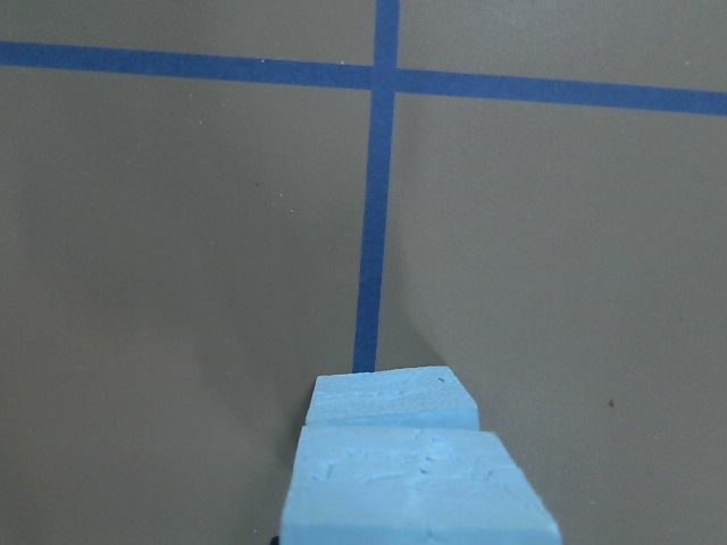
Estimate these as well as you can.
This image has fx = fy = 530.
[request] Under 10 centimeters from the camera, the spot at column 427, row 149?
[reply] no
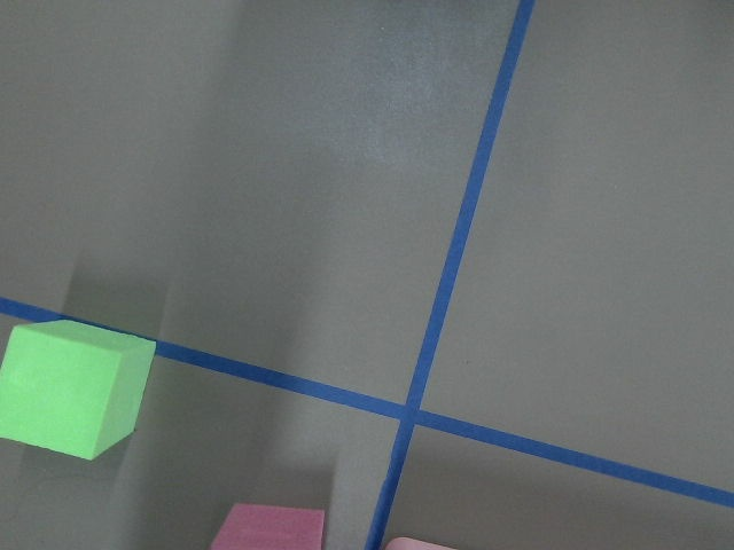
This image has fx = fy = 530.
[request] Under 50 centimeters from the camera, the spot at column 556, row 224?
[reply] yes
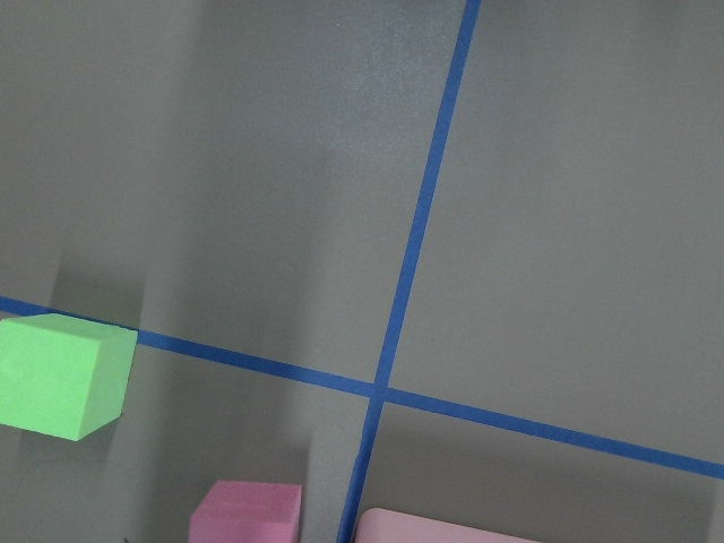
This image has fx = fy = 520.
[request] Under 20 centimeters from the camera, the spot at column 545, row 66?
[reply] no
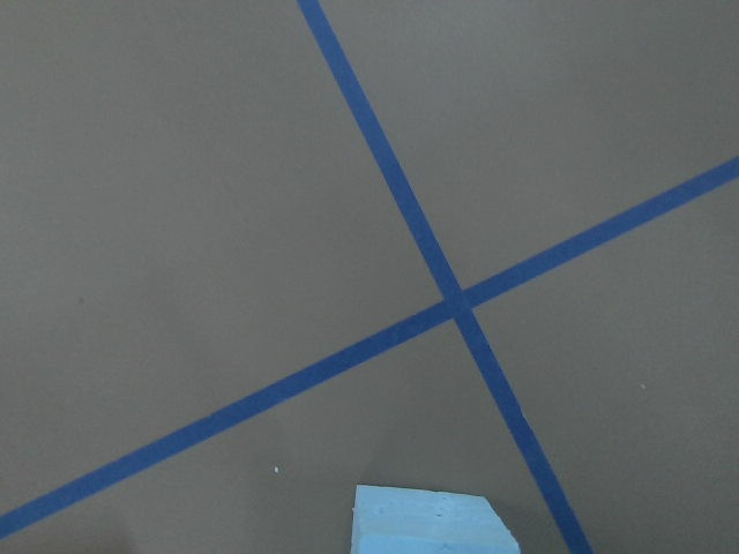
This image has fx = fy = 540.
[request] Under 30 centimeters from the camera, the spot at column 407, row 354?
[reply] yes
